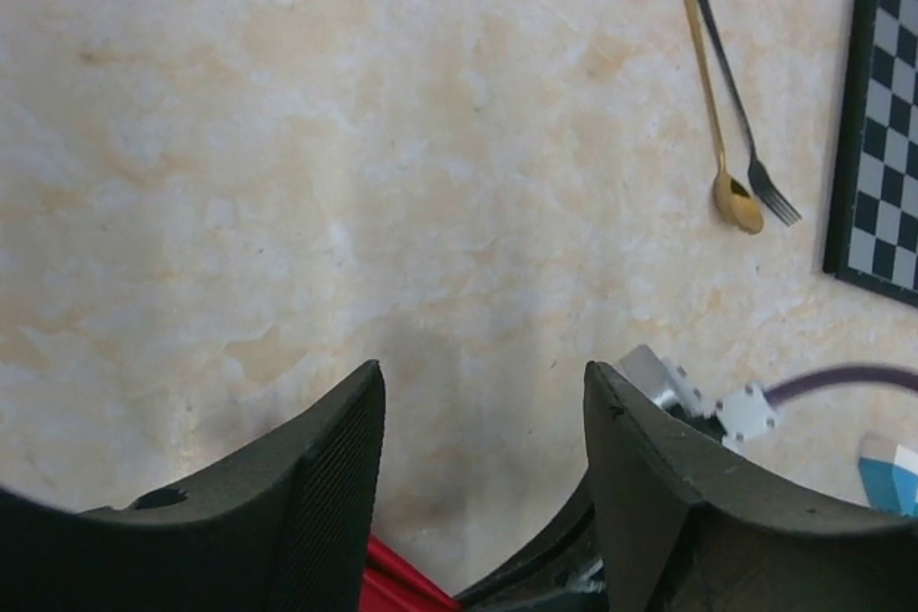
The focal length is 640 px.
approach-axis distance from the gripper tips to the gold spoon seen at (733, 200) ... 12 in
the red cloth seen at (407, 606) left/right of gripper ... Left
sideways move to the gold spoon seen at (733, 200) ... 8 in right
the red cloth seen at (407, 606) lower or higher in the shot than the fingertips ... Lower
